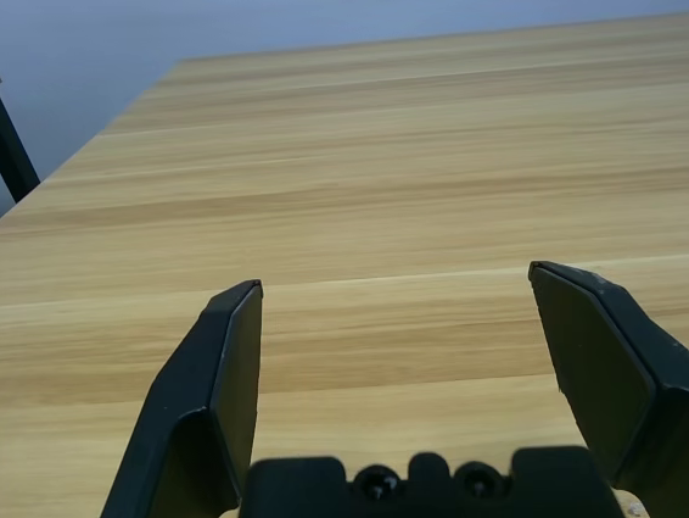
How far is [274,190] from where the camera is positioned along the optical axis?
0.383m

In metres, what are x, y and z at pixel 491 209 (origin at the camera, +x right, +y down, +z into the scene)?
(0.101, -0.034, 0.332)

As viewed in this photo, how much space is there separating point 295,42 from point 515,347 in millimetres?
690

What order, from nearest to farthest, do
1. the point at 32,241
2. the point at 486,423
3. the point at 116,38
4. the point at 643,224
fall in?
the point at 486,423 → the point at 643,224 → the point at 32,241 → the point at 116,38

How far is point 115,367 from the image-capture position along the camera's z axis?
23.7 cm

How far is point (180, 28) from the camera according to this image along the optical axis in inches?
30.24

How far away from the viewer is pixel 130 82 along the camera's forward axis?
815 mm

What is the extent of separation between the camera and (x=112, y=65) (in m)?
0.802

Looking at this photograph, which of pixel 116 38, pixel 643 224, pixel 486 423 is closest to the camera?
pixel 486 423

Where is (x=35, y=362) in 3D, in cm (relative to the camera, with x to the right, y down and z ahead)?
(-16.0, 5.4, 24.4)

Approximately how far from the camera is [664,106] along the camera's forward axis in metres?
0.455

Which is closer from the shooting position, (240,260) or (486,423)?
(486,423)

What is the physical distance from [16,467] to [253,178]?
26.9 centimetres

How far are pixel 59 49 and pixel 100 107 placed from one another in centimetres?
10.5

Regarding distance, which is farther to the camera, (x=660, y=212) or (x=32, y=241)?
(x=32, y=241)

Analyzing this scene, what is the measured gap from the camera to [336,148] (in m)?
0.444

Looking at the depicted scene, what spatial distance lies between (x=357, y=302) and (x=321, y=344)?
0.035 m

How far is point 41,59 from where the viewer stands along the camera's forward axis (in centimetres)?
80.1

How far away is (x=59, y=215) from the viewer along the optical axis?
0.383 meters

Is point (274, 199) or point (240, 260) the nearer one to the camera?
point (240, 260)

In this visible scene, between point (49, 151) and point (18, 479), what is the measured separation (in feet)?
2.839

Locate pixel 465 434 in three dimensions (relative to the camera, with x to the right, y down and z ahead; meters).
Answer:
(0.047, 0.069, 0.187)

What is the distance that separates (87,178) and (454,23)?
1.927 feet
